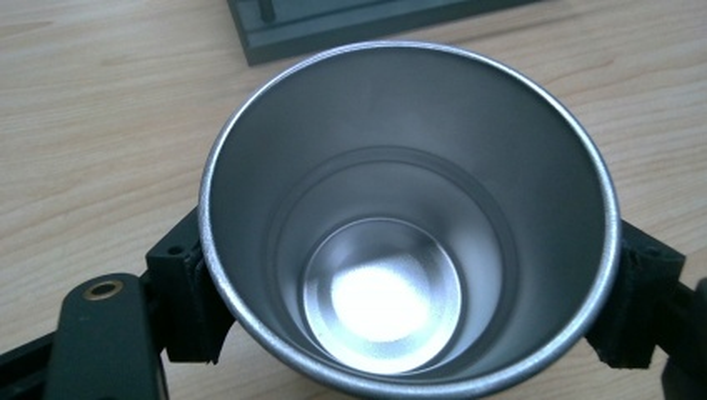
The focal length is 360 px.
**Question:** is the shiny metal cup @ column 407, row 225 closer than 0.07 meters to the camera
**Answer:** no

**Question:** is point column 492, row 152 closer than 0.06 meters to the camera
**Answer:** no

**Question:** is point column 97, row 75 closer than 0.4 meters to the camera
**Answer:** yes

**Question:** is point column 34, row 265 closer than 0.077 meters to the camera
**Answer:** no

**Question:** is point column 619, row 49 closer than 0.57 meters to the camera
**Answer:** yes

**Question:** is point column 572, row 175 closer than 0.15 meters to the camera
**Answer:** yes

